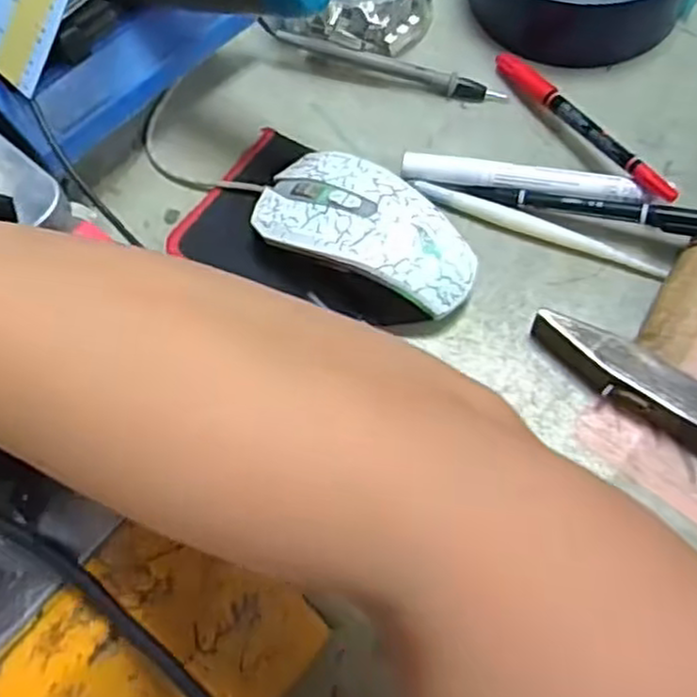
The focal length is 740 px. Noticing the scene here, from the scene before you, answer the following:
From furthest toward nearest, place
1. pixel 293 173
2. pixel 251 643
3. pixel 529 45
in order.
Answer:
pixel 529 45
pixel 293 173
pixel 251 643

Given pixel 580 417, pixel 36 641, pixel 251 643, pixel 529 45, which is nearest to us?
pixel 36 641

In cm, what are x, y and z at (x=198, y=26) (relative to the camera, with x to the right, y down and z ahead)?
(-8.4, -18.1, 39.7)

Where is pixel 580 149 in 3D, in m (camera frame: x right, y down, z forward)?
(0.129, -0.113, 0.400)

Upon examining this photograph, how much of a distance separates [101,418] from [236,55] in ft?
1.079

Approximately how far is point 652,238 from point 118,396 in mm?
295

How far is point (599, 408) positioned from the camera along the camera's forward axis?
1.134ft

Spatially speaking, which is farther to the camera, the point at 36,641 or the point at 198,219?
the point at 198,219

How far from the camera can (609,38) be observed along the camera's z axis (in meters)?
0.426

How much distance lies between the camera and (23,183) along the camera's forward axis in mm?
318

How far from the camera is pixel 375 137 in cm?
41.7

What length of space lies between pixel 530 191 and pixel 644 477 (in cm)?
15.2

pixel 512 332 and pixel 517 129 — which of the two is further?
pixel 517 129

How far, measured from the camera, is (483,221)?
1.281 feet

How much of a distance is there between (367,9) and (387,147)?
3.76 inches

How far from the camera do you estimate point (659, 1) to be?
411 millimetres

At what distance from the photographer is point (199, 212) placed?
0.402 meters

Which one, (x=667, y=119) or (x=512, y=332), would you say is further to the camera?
(x=667, y=119)

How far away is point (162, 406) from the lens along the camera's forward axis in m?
0.186

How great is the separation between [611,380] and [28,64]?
0.301 m

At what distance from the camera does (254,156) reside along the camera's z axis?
1.360 ft

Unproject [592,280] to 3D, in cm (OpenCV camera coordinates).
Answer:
(12.4, -3.7, 37.4)

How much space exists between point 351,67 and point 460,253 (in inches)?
6.29
